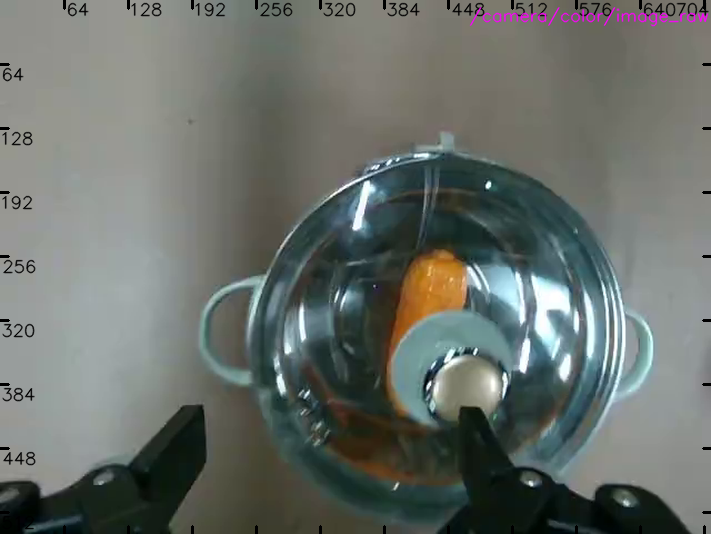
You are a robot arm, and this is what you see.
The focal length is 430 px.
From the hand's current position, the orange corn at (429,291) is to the right.
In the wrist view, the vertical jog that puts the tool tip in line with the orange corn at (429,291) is 1.5 centimeters up.
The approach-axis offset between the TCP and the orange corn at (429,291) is 17.1 centimeters.
